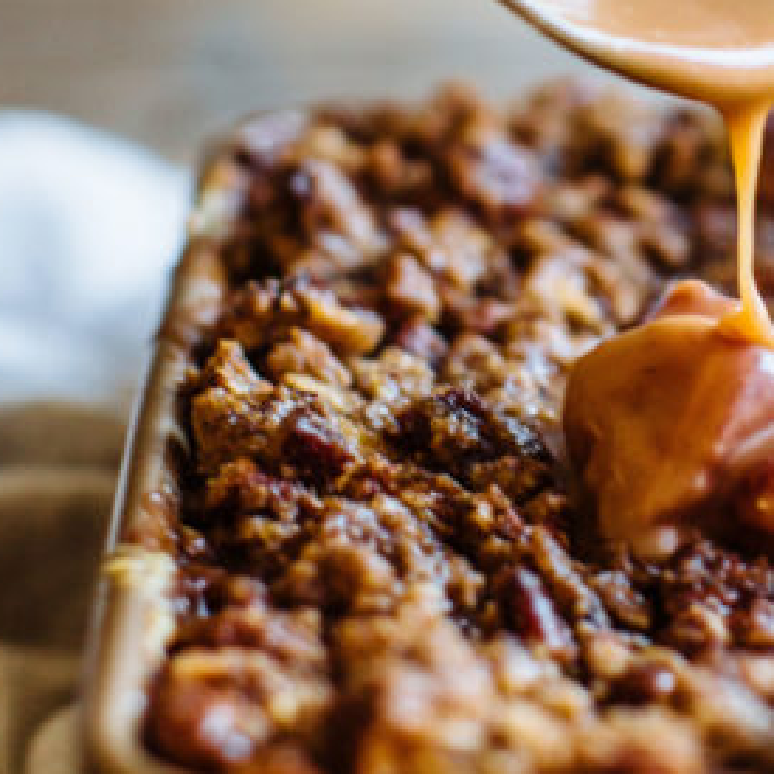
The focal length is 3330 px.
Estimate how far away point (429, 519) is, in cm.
35.8
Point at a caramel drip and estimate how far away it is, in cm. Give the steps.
Pixel: (747, 223)
Edges: (747, 99), (755, 344)
Size in the image = sqrt((755 - 747)^2 + (344 - 99)^2) = 245 px
True size ≈ 2.8 cm
Depth = focal length * true size / size in the image = 3330 * 2.8 / 245 = 38.1 cm
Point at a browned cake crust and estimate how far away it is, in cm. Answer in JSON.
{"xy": [705, 651], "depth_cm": 33.8}
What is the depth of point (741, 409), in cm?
35.5
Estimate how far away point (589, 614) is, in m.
0.344
